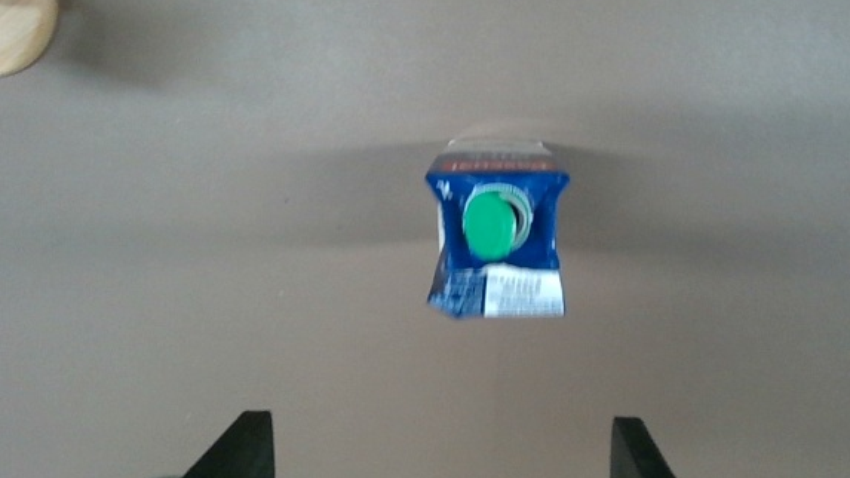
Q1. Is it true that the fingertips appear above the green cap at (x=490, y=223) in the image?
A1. no

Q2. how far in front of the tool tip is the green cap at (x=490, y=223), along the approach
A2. 110 mm

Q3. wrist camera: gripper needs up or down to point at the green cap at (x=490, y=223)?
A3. up

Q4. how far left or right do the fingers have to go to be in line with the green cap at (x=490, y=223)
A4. 15 mm right

